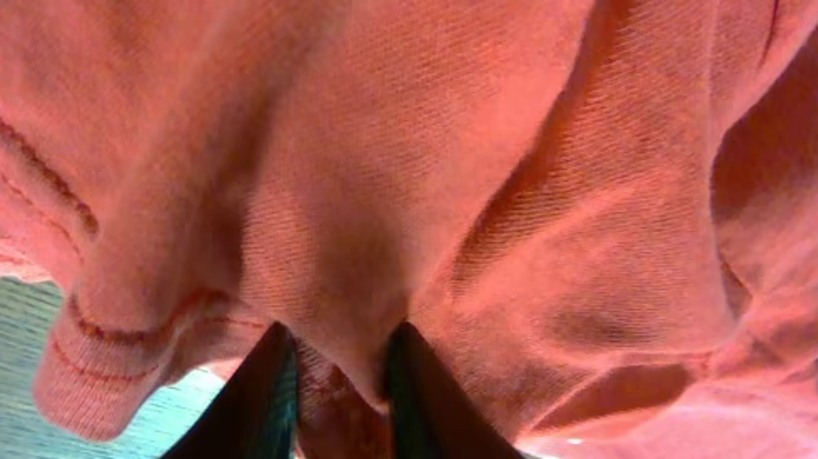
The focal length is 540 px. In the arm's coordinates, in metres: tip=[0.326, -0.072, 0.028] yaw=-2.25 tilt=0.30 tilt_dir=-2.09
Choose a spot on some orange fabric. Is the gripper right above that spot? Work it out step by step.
Orange fabric: at (333, 95)
Going straight down, the gripper lands at: (341, 353)
Offset right in the image ≈ -0.003 m
Offset up in the image ≈ 0.049 m
Image right, in the arm's axes = (cos(yaw), sin(yaw)) = (cos(-2.25), sin(-2.25)) = (-0.628, -0.778)
Image up, in the arm's axes = (-sin(yaw), cos(yaw)) = (0.778, -0.628)
Move = offset right * image right + offset up * image up = -0.003 * (-0.628, -0.778) + 0.049 * (0.778, -0.628) = (0.040, -0.028) m
Goal = tip + move = (0.326, -0.072) + (0.040, -0.028) = (0.366, -0.100) m
Length of the move = sqrt(0.040^2 + (-0.028)^2) = 0.049 m
Lined up (within 0.02 m)? 0.049 >= 0.02, so no
